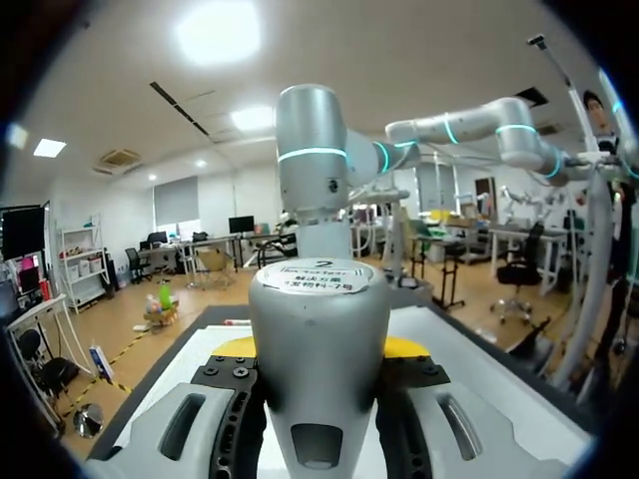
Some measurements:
Q1. Estimate, in the real 3D scene, the distance from the probe at (319, 368) to pixel (206, 133). Round it. Tell me briefly.
A1. It's about 3.7 m.

Q2. In this picture, how far from the camera is pixel (491, 293)? Round it. Tell me briefly.
A2. About 2.0 m.

Q3. Tell me the distance between pixel (372, 252) and pixel (491, 293). Round it. Tell me briefly.
A3. 2.8 m

Q4. What's the straight distance from pixel (439, 272) over to pixel (415, 334)? Round it. Tell me briefly.
A4. Just about 3.1 m.

Q5. Need to know the nearer one: pixel (167, 381) or the probe at (319, 368). Tell me briefly.
A5. Going with the probe at (319, 368).

Q6. How far is pixel (415, 334) from me, looking through this camera? Round it. Tell me briefly.
A6. That's 0.4 m.

Q7. how far is pixel (167, 381) from pixel (346, 372) in real life
Round it. Tell me briefly.
A7. I'd say 0.4 m.

